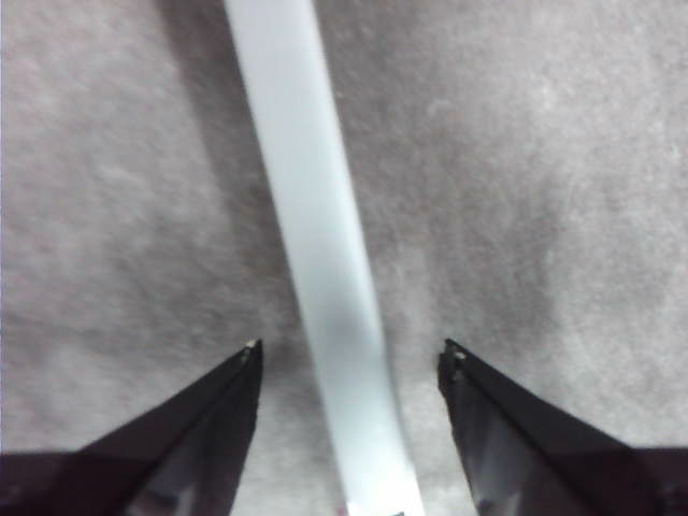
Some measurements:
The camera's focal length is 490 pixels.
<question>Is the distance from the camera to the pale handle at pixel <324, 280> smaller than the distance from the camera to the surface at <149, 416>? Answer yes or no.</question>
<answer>No</answer>
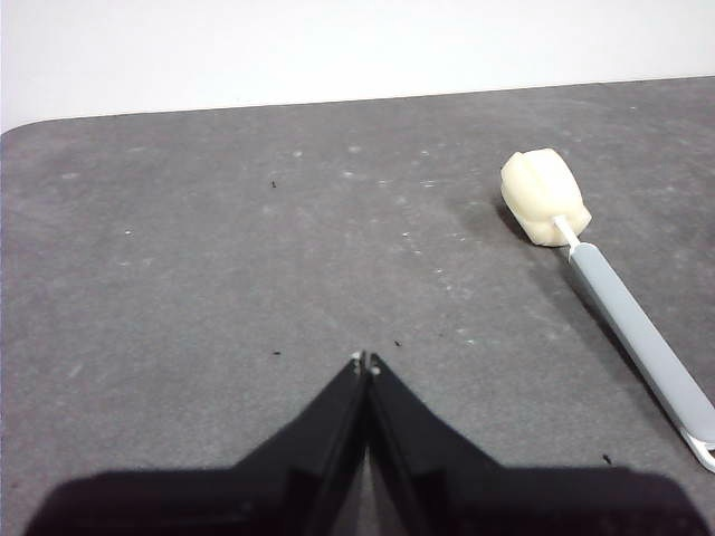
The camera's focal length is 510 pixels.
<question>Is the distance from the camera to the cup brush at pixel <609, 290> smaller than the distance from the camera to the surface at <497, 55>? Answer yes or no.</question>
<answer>Yes</answer>
